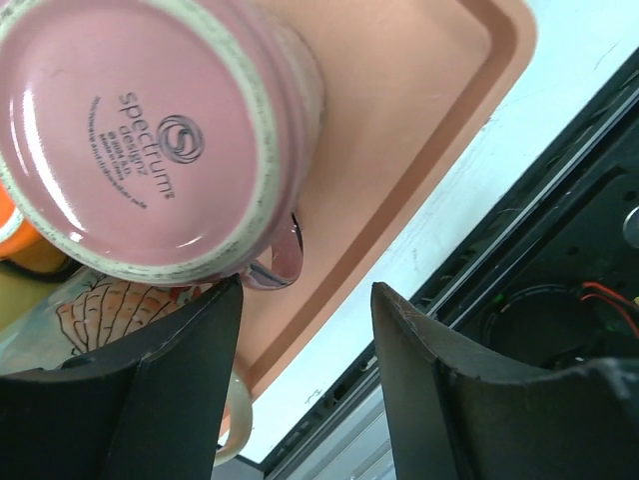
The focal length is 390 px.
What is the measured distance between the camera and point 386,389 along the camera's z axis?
11.7 cm

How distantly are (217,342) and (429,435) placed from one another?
69 mm

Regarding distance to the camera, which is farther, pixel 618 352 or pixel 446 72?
pixel 446 72

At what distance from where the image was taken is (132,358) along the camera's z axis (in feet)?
0.254

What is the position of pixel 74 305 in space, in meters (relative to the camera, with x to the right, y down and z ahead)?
(-0.100, 0.025, 0.160)

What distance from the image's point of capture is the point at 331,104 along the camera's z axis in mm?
203

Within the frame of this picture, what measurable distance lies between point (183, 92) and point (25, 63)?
4.2 centimetres

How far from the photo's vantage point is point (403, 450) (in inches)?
3.72

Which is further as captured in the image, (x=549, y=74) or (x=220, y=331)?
(x=549, y=74)

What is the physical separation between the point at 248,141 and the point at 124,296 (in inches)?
4.07

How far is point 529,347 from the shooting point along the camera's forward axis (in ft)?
0.666

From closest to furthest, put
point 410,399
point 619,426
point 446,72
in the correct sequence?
point 619,426 < point 410,399 < point 446,72

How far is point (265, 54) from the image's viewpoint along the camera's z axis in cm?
9.4

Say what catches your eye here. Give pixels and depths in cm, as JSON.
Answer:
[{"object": "pink mug", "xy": [151, 140], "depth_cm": 10.3}, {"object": "tray", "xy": [419, 120], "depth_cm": 20.1}]

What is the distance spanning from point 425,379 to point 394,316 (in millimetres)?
32

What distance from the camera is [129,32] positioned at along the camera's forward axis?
0.093m

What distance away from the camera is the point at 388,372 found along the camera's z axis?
0.376ft

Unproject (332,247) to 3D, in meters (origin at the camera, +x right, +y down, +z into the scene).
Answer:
(0.009, 0.002, 0.234)
